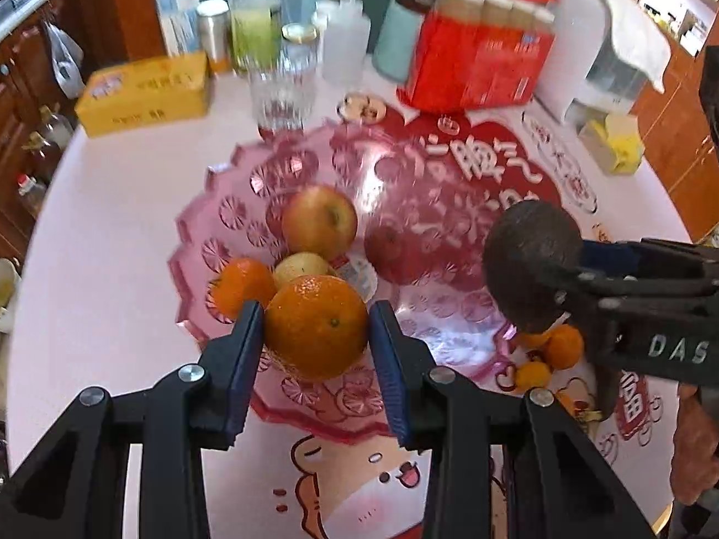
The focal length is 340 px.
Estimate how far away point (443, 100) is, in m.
0.431
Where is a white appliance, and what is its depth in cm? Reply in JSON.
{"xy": [572, 85], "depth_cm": 42.4}
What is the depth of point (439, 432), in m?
0.062
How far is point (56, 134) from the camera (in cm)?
111.1
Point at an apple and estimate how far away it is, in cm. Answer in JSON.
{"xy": [320, 220], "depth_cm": 26.4}
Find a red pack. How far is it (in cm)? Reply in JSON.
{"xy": [486, 38], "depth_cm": 35.6}
